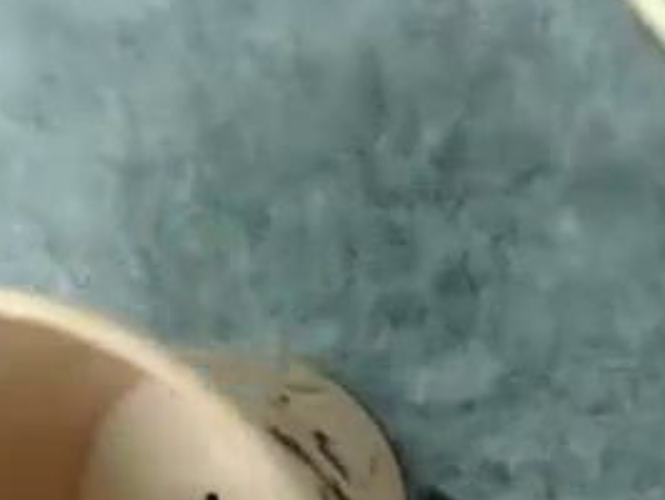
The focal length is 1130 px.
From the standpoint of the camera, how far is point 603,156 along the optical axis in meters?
0.172

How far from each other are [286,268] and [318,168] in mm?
17

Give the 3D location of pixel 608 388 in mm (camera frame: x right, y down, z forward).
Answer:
(43, 22, 175)

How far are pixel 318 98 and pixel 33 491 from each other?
7.7 cm

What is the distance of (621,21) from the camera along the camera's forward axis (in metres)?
0.172

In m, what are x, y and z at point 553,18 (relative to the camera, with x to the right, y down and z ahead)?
(0.033, -0.035, 0.174)

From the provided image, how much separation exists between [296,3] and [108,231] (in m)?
0.048

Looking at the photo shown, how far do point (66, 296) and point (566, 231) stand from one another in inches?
3.28

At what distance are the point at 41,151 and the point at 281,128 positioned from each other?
4.2 cm

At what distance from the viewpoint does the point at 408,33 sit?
17.9cm

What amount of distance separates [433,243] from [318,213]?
0.064ft

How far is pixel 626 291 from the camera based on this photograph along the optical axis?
6.81 inches

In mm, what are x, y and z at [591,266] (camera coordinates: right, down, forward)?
(40, 3, 174)

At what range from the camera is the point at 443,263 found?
18.0 centimetres

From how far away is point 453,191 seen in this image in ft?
0.588

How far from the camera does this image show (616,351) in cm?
17.4

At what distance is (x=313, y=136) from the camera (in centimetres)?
18.4

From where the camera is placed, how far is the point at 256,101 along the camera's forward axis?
0.610 ft
